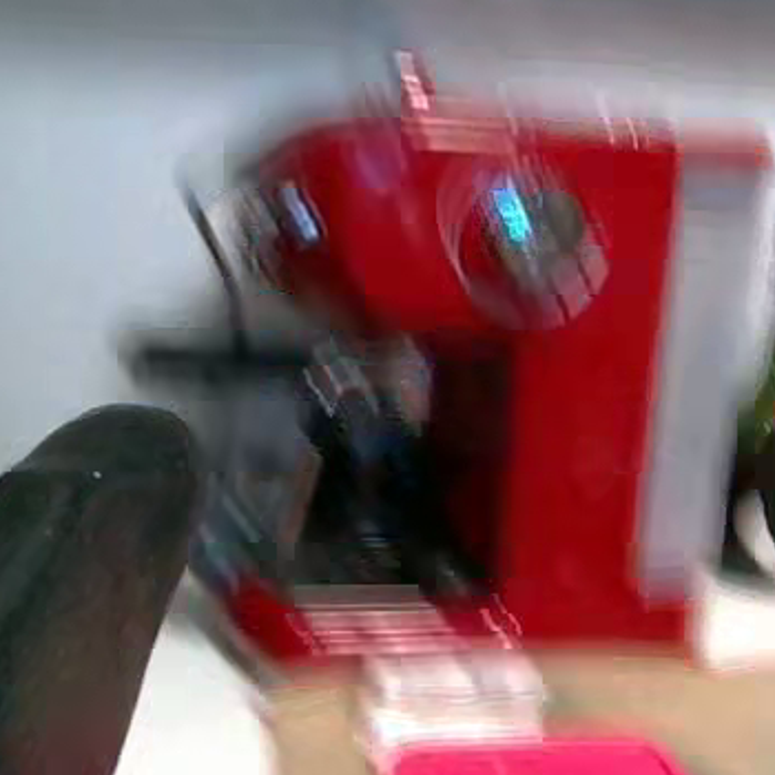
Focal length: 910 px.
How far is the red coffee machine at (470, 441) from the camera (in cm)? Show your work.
True size: about 26.0 cm
Endpoints: (443, 644), (516, 113)
Apparent size = sqrt((516 - 443)^2 + (644 - 113)^2) = 536 px
Depth = focal length * true size / apparent size = 910 * 26.0 / 536 = 44.1 cm
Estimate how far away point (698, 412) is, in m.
0.460
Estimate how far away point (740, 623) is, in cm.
56.0
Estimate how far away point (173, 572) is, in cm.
9.5
